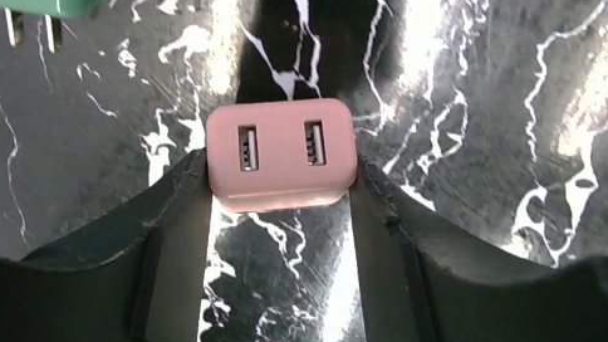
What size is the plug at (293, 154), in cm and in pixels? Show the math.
True span ≈ 3.9 cm
Opposite edges: (207, 160), (354, 150)
Apparent span = √((354 − 207)² + (160 − 150)²) = 147 px
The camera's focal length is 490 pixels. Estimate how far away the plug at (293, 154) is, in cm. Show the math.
Depth = focal length × true span ÷ apparent span = 490 × 3.9 ÷ 147 = 13.0 cm
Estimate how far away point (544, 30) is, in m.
0.154
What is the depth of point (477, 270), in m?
0.060
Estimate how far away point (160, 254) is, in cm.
8.4
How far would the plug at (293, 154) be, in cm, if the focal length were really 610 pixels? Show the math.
Depth = focal length × true span ÷ apparent span = 610 × 3.9 ÷ 147 = 16.2 cm
